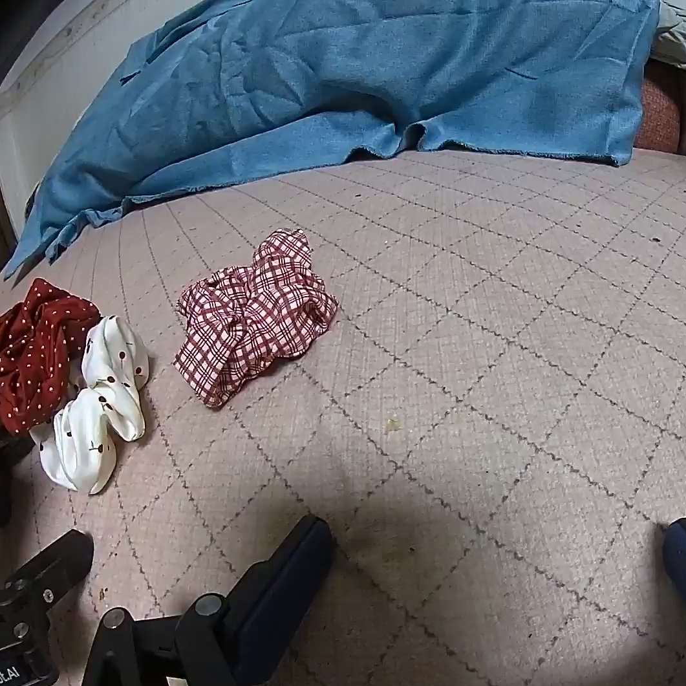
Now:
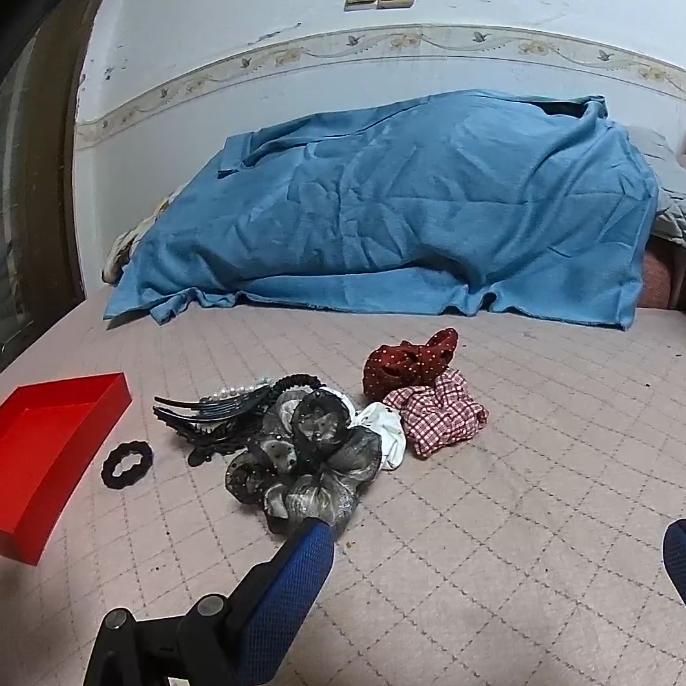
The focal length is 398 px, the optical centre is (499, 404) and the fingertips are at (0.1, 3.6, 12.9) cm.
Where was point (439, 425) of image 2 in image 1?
[216, 347]
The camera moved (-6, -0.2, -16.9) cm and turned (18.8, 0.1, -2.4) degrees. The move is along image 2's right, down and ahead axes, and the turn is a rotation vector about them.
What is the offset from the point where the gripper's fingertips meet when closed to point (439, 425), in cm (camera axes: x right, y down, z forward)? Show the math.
Match in image 1: (216, 347)
Lens distortion: too large to triangulate
Depth by eye ≈ 28.9 cm
Right of the camera = (x - centre x) · depth / focal length = (439 - 499) · 28.9 / 398 = -4.4 cm
Down from the camera = (y - centre y) · depth / focal length = (425 - 404) · 28.9 / 398 = 1.5 cm
From the fingertips = (right, down, depth) - fingertips = (-4.4, 1.5, 28.9) - (0.1, 3.6, 12.9) = (-4.5, -2.1, 16.0) cm
If I closed now, would that point be between the fingertips? no
